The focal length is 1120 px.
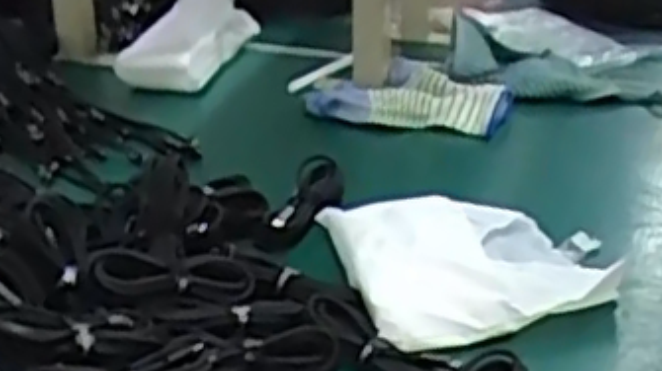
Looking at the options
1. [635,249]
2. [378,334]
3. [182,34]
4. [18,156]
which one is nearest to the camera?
[378,334]

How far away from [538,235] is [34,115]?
0.47m

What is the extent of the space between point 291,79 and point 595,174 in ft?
1.02

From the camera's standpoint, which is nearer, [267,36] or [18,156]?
[18,156]

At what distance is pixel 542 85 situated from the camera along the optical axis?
108.6 cm

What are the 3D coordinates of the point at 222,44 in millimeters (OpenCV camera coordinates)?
(-112, -145, 1167)

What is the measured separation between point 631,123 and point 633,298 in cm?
35.4

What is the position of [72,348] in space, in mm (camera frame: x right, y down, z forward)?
(-132, 84, 578)

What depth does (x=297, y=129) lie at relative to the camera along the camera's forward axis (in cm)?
110.4

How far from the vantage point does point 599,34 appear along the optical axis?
1216mm

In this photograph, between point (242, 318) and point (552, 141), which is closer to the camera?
point (242, 318)

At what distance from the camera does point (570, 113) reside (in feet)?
3.58

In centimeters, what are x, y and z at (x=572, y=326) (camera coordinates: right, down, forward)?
(15.9, 9.3, 73.6)

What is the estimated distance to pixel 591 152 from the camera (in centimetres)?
105.7

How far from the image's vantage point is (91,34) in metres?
1.19

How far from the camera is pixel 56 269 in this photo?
0.66m

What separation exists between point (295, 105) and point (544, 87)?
0.24 metres

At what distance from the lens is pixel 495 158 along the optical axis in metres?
1.05

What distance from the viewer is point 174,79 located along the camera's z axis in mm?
1083

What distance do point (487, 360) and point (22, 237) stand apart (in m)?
0.28

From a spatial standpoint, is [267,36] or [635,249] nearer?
[635,249]

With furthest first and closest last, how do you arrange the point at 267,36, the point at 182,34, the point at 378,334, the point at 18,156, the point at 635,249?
the point at 267,36
the point at 182,34
the point at 18,156
the point at 635,249
the point at 378,334

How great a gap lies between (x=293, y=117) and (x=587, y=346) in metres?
0.47
